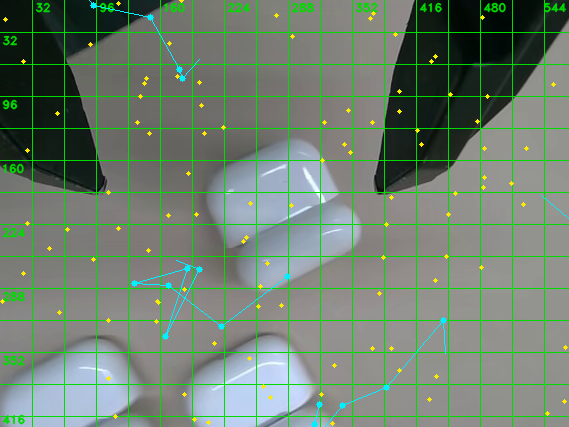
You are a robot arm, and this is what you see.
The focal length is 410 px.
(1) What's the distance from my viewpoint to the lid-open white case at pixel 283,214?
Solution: It's roughly 153 mm from the lens.
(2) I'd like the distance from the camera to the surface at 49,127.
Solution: Close to 78 mm.
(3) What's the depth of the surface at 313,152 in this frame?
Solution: 148 mm.
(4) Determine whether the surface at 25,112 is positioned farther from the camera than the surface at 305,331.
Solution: no
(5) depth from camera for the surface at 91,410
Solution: Roughly 142 mm.
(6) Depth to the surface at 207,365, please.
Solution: 155 mm, roughly.
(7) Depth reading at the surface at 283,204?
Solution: The camera is 152 mm from the surface at 283,204.
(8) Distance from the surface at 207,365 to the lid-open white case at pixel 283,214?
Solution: About 64 mm apart.
